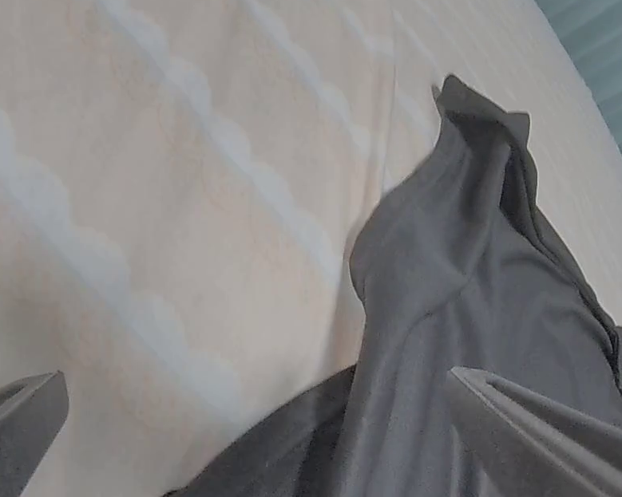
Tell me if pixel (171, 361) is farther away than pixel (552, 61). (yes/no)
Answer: No
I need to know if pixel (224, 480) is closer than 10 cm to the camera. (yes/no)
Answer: No
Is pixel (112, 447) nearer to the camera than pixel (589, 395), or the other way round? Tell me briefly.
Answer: pixel (112, 447)
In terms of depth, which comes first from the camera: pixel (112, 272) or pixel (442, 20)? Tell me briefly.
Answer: Pixel (112, 272) is nearer the lens.
